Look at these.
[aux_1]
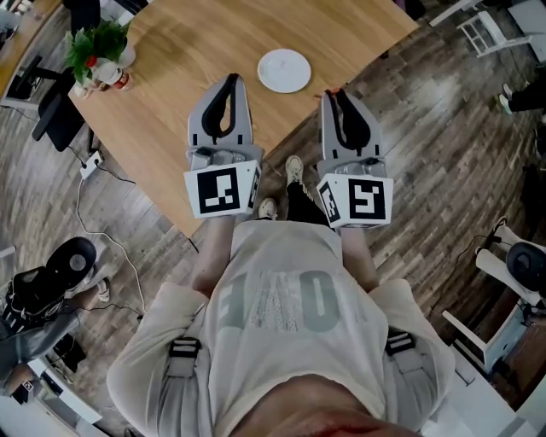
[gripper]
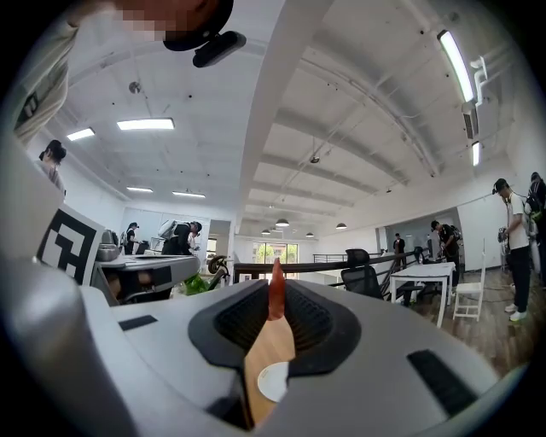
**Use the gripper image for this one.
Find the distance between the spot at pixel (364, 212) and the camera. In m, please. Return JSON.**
{"answer_m": 5.33}

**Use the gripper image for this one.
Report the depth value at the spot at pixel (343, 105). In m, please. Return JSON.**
{"answer_m": 1.80}

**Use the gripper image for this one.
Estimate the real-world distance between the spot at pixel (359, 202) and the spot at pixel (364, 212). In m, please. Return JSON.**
{"answer_m": 0.54}

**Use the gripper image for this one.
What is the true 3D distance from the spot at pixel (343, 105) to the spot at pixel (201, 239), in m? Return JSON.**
{"answer_m": 6.06}

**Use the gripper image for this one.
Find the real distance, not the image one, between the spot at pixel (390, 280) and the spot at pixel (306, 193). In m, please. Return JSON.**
{"answer_m": 4.48}

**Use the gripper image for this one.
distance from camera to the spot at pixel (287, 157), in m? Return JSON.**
{"answer_m": 3.51}

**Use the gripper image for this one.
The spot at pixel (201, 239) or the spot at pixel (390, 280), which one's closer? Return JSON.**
{"answer": "spot at pixel (390, 280)"}

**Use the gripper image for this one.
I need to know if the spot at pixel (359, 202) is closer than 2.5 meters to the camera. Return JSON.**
{"answer": false}

